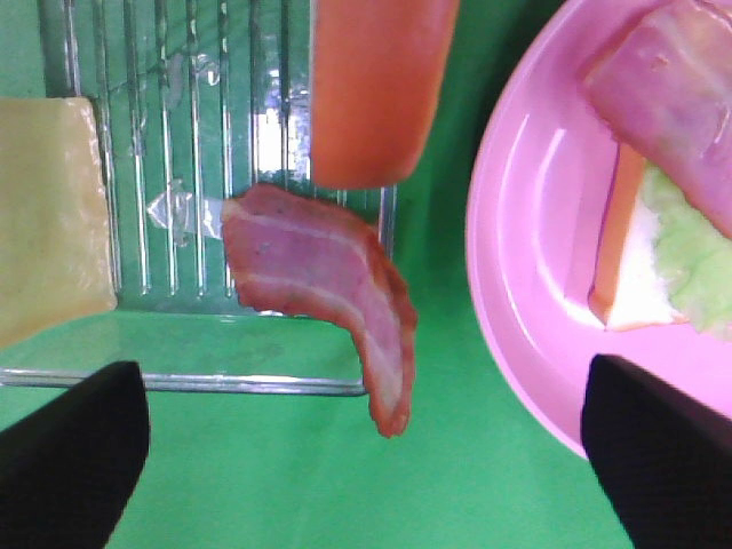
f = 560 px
Operator: Quick one: how much further out is the spot at (x=94, y=81) than the spot at (x=628, y=523)?
Options: 10.0 centimeters | 5.4 centimeters
Robot: 10.0 centimeters
Operator: Quick one: how much further out is the spot at (x=22, y=284) than the spot at (x=343, y=161)?
Options: 19.7 centimeters | 14.0 centimeters | 10.0 centimeters | 7.1 centimeters
Robot: 10.0 centimeters
Operator: Quick one: how much further out is the spot at (x=201, y=524) than the spot at (x=284, y=365)?
Options: 11.3 centimeters | 20.9 centimeters | 3.3 centimeters | 6.1 centimeters
Robot: 6.1 centimeters
Operator: Find the distance between the spot at (x=201, y=524) and the spot at (x=343, y=161).
Options: 22.5 centimeters | 47.8 centimeters | 101.6 centimeters
Robot: 22.5 centimeters
Operator: How far off is the spot at (x=94, y=81) from the spot at (x=628, y=523)?
Options: 40.9 centimeters | 20.9 centimeters
Robot: 20.9 centimeters
Operator: Is the spot at (x=487, y=376) more than 10 centimeters from where the picture was taken?
Options: No | Yes
Robot: Yes
Operator: What's the as-the-crow-flies distance from the spot at (x=487, y=376) to the spot at (x=22, y=284)?
Options: 33.5 centimeters | 120.0 centimeters | 63.4 centimeters | 17.7 centimeters
Robot: 17.7 centimeters
